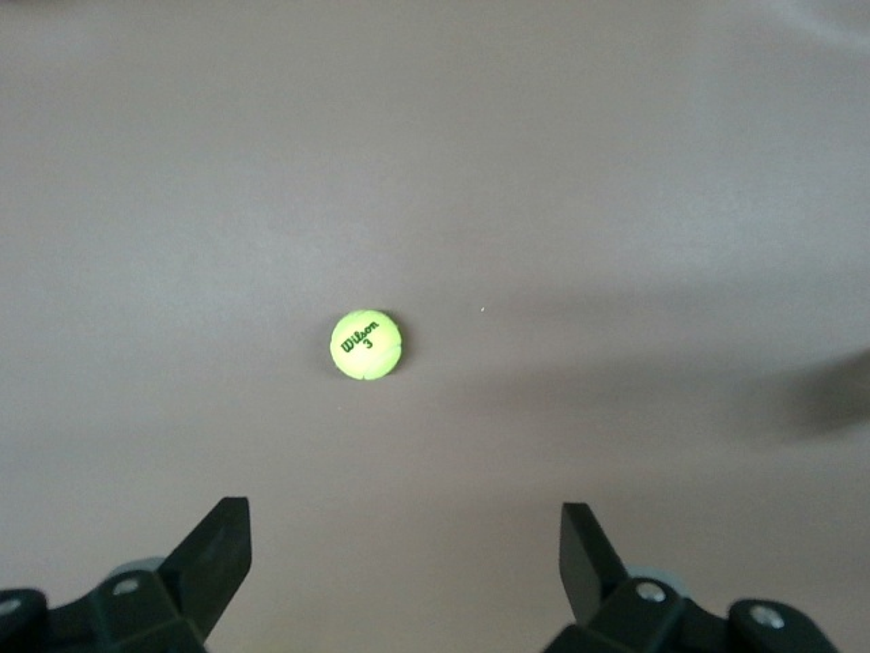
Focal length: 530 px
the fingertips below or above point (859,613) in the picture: above
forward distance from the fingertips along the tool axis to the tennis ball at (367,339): 33.4 cm
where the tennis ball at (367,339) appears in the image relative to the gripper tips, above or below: above
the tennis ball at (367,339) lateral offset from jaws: 5.7 cm to the left
